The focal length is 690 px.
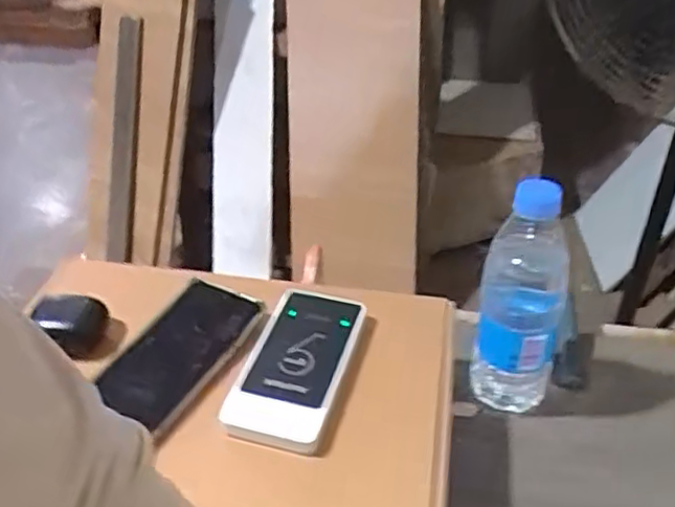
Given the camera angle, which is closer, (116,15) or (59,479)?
(59,479)

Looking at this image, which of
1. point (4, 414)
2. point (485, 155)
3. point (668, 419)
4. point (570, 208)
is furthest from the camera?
point (570, 208)

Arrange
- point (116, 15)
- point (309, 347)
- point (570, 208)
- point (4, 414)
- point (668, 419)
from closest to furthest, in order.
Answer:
point (4, 414) → point (309, 347) → point (668, 419) → point (116, 15) → point (570, 208)

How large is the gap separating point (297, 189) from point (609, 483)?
1585 mm

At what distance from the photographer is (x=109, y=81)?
156.3 cm

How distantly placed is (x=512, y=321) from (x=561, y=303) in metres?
0.040

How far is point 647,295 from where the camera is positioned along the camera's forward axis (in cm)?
181.5

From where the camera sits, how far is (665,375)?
2.053 ft

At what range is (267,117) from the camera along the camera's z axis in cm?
161.3

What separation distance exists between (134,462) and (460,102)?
1.960 m

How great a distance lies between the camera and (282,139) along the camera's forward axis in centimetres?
165.8

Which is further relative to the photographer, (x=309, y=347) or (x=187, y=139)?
(x=187, y=139)

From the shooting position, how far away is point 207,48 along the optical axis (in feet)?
4.831

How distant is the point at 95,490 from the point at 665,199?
1.408 metres

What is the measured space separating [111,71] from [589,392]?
130.1 centimetres

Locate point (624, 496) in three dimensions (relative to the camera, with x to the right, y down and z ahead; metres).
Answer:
(0.224, 0.189, 0.542)

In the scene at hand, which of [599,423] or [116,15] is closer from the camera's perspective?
[599,423]

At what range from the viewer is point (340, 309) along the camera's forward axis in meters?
0.572

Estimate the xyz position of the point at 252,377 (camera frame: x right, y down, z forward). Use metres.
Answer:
(-0.062, 0.090, 0.504)

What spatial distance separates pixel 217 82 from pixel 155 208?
0.370m

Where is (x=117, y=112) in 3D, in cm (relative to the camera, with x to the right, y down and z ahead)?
(-47.4, -30.4, 148.7)

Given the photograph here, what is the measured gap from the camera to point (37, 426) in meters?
0.250

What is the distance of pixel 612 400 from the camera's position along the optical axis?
0.612 meters
